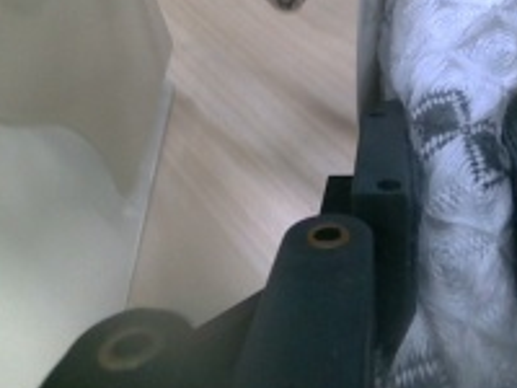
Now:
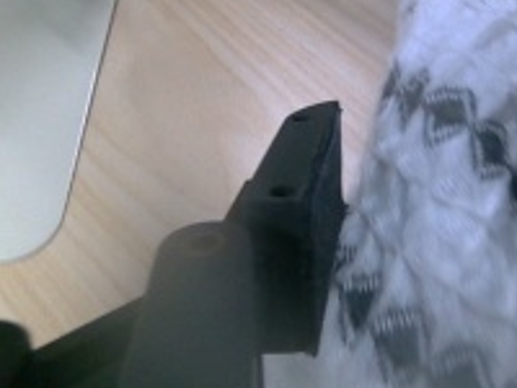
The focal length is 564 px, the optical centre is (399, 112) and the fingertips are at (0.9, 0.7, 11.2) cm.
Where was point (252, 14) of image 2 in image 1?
[260, 203]
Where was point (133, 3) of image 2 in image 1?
[165, 191]
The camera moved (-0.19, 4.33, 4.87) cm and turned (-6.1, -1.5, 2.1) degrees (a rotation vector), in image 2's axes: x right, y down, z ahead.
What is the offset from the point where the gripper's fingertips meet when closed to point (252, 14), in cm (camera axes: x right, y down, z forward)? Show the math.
Match in image 1: (260, 203)
Lens distortion: small
With the camera's turn undone = (260, 203) rotated by (6.1, 1.5, -2.1) degrees = (279, 147)
Shift in y = 147 − 14 = 133 px
Pixels from centre = 147 − 112 = 35 px
Depth = (focal length × move down − pixels from centre × move ahead) / shift = (564 × 4.33 − 35 × 4.87) / 133 = (2442.12 − 170.45) / 133 = 2271.67 / 133 = 17.1 cm
Right of the camera = (x − centre x) × depth / focal length = (252 − 399) × 17.1 / 564 = -4.5 cm
Down from the camera = (y − centre y) × depth / focal length = (14 − 112) × 17.1 / 564 = -3.0 cm
From the fingertips = (right, down, depth) − fingertips = (-4.5, -3.0, 17.1) − (0.9, 0.7, 11.2) = (-5.4, -3.7, 5.9) cm
Between the fingers? no
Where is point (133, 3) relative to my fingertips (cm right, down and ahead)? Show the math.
Match in image 1: (165, 191)
Lens distortion: small
With the camera's turn undone = (165, 191) rotated by (6.1, 1.5, -2.1) degrees = (186, 138)
Shift in y = 138 − 3 = 135 px
Pixels from centre = 138 − 112 = 26 px
Depth = (focal length × move down − pixels from centre × move ahead) / shift = (564 × 4.33 − 26 × 4.87) / 135 = (2442.12 − 126.62) / 135 = 2315.5 / 135 = 17.2 cm
Right of the camera = (x − centre x) × depth / focal length = (133 − 399) × 17.2 / 564 = -8.1 cm
Down from the camera = (y − centre y) × depth / focal length = (3 − 112) × 17.2 / 564 = -3.3 cm
From the fingertips = (right, down, depth) − fingertips = (-8.1, -3.3, 17.2) − (0.9, 0.7, 11.2) = (-9.0, -4.0, 6.0) cm
Between the fingers? no
